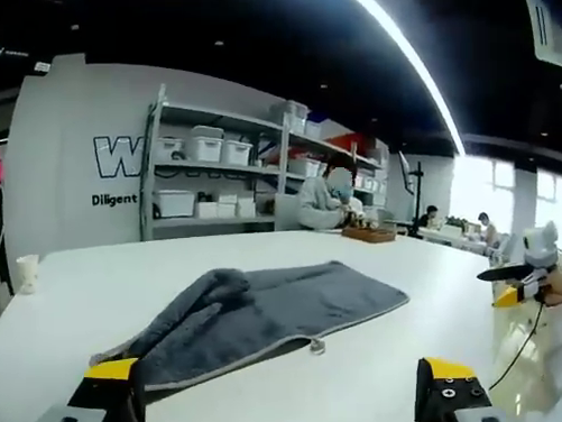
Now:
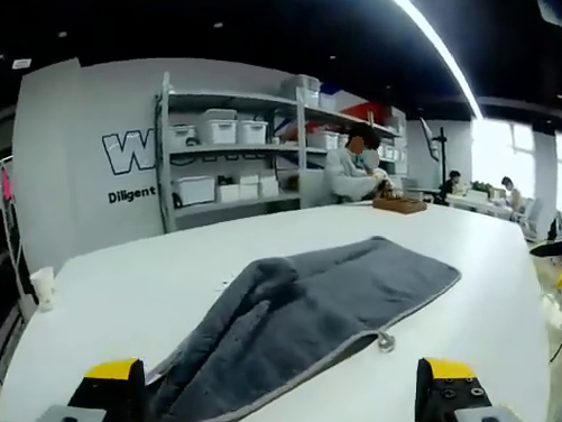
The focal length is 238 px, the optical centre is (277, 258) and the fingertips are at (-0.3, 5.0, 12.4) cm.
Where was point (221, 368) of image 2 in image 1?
[171, 349]
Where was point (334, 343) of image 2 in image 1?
[269, 342]
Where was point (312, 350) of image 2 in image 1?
[250, 346]
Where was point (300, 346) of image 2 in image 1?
[240, 342]
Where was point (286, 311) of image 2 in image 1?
[234, 314]
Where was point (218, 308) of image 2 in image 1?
[177, 303]
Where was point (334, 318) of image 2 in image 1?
[275, 324]
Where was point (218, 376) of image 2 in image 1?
[168, 354]
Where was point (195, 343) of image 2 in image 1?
[154, 327]
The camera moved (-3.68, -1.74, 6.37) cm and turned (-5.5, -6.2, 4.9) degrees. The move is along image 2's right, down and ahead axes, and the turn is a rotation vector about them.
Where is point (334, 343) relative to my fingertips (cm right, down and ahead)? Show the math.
Same point in image 1: (269, 342)
Lens distortion: too large to triangulate
Depth by eye ≈ 28.2 cm
Right of the camera ≈ 7.3 cm
Down from the camera ≈ 10.8 cm
From the fingertips = (right, down, depth) − fingertips = (7.3, 10.8, 28.2) − (-0.3, 5.0, 12.4) = (7.6, 5.8, 15.8) cm
If I closed now, would that point be between the fingertips? no
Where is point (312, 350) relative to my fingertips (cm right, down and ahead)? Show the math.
Same point in image 1: (250, 346)
Lens distortion: too large to triangulate
Depth by eye ≈ 27.5 cm
Right of the camera ≈ 4.3 cm
Down from the camera ≈ 11.3 cm
From the fingertips = (right, down, depth) − fingertips = (4.3, 11.3, 27.5) − (-0.3, 5.0, 12.4) = (4.6, 6.3, 15.1) cm
If I closed now, would that point be between the fingertips? no
